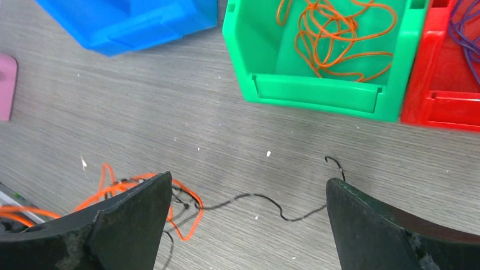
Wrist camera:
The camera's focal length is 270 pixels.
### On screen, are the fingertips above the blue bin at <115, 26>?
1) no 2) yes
1

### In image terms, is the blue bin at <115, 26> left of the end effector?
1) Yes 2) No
1

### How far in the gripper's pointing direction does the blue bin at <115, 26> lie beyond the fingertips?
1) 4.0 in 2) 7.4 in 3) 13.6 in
2

